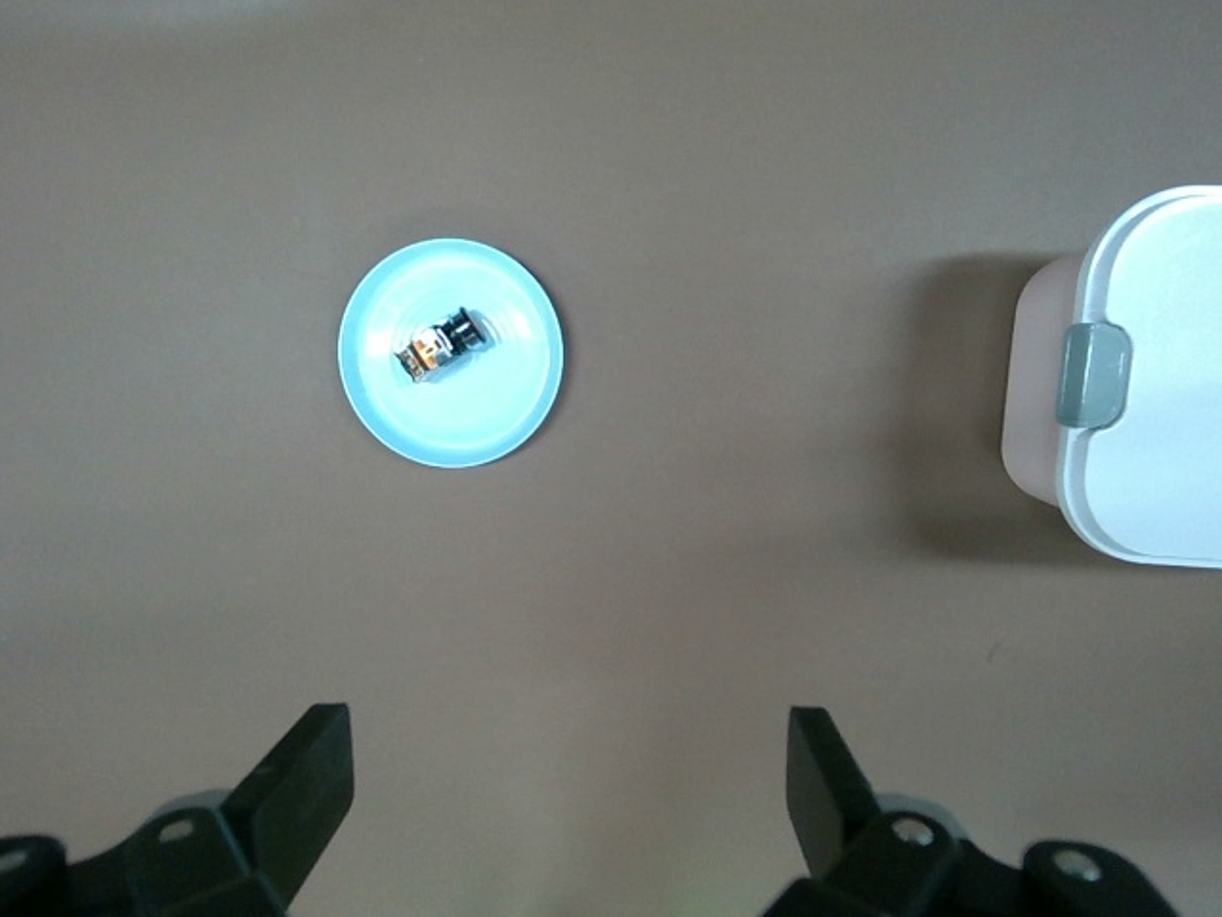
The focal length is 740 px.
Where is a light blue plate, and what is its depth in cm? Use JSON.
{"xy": [461, 419], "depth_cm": 61.9}
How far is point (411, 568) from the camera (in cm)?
64.5
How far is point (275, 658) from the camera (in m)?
0.66
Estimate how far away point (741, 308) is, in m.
0.61
